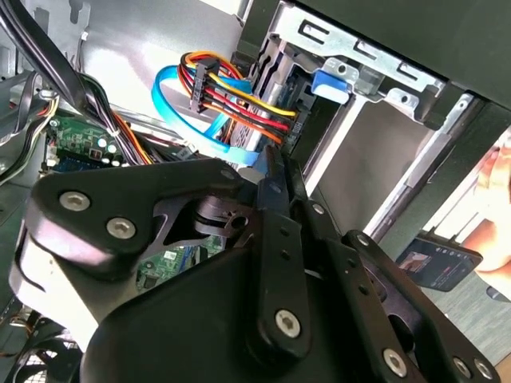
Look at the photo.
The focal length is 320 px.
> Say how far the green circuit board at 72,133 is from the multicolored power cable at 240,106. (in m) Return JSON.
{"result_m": 0.212}
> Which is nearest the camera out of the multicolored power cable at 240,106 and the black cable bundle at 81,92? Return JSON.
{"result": "multicolored power cable"}
